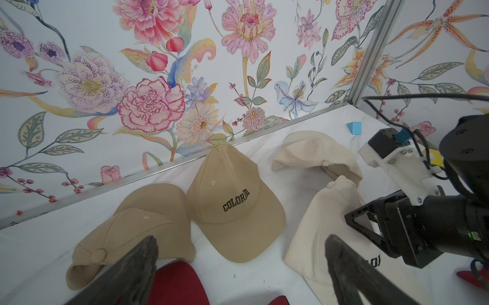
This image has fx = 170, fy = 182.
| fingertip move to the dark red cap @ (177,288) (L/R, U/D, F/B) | left 10 cm, down 22 cm, forward 9 cm |
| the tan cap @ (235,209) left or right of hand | left |
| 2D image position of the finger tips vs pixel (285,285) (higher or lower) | higher |
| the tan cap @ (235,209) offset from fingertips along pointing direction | 20 cm |
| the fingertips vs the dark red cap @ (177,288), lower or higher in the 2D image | higher |
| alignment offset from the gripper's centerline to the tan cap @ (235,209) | left 1 cm, down 17 cm |
